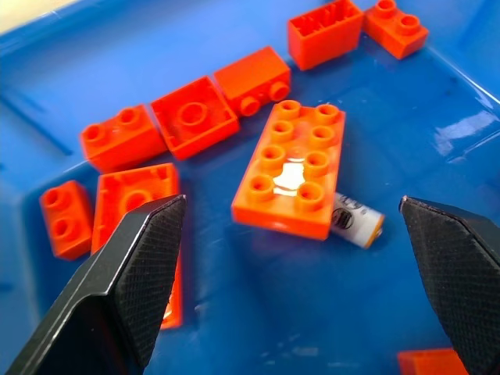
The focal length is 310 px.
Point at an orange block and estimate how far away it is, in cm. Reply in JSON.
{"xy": [294, 166], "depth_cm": 11.5}
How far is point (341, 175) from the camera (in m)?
0.13
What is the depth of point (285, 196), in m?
0.11
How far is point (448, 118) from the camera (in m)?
0.14
